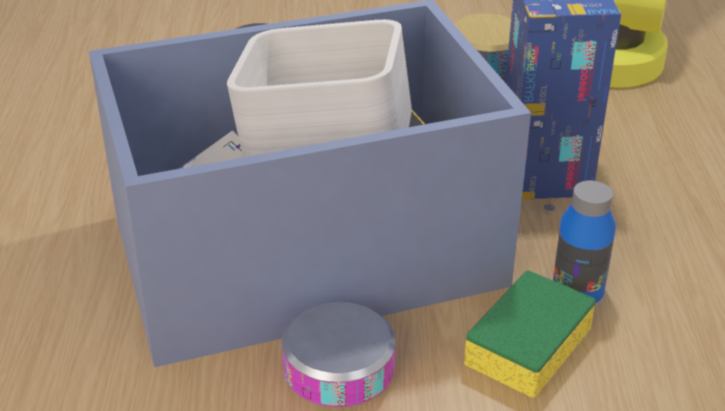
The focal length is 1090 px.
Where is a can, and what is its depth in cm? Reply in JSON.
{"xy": [338, 354], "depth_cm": 79.6}
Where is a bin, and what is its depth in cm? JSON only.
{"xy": [323, 101], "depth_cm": 80.5}
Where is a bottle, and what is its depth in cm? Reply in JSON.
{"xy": [586, 240], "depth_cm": 85.2}
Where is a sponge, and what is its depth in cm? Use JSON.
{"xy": [529, 332], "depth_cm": 82.0}
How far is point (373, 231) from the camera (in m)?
0.83
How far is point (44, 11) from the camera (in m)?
1.32
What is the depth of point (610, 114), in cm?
113.1
